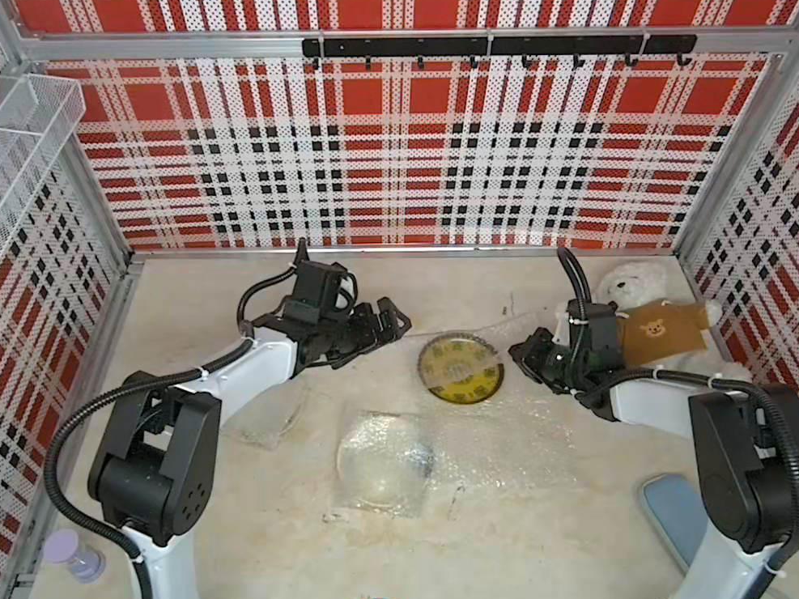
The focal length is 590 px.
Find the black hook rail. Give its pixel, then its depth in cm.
(524, 48), 90.4 cm
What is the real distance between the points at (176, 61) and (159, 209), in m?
0.33
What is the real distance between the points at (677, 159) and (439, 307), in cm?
52.5
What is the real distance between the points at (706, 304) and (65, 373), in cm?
110.6
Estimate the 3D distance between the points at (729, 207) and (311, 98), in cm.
80.6
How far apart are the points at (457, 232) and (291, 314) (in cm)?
59.8
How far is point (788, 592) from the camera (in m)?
0.81
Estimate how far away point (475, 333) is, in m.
1.08
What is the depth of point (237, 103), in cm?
101.5
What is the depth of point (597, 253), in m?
1.25
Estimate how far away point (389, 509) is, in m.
0.87
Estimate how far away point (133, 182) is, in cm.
114.0
